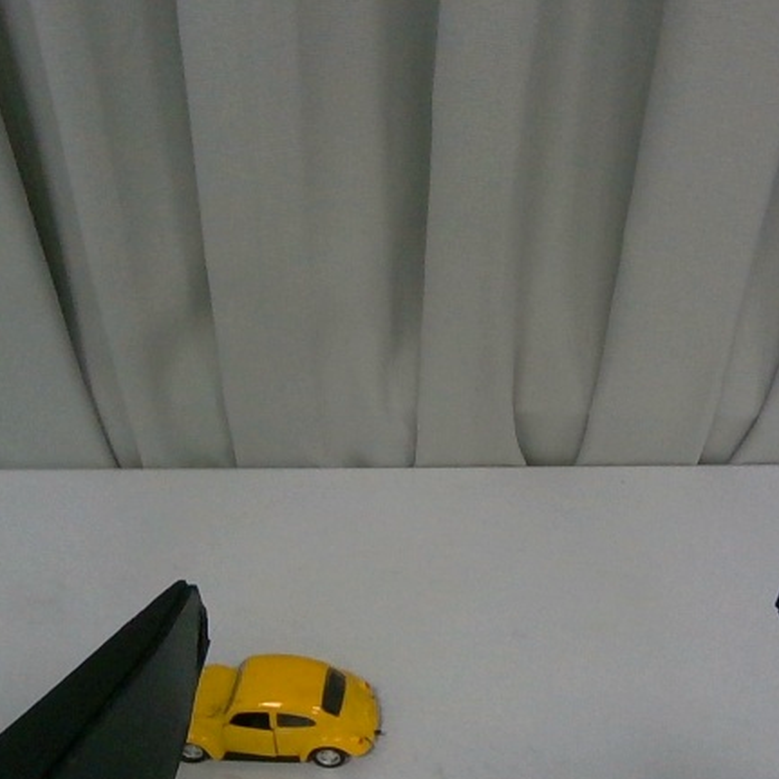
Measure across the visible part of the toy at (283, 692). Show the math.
True size ~ 5.0 cm
Endpoints: (281, 760), (285, 655)
Apparent size = sqrt((285 - 281)**2 + (760 - 655)**2) = 105 px
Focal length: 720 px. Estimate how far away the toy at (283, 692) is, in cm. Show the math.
Depth = focal length * true size / apparent size = 720 * 5.0 / 105 = 34.3 cm
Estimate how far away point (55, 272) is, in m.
0.506
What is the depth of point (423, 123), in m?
0.438
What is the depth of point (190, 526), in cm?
53.2
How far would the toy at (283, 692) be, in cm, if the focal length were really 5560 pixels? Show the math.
Depth = focal length * true size / apparent size = 5560 * 5.0 / 105 = 264.8 cm
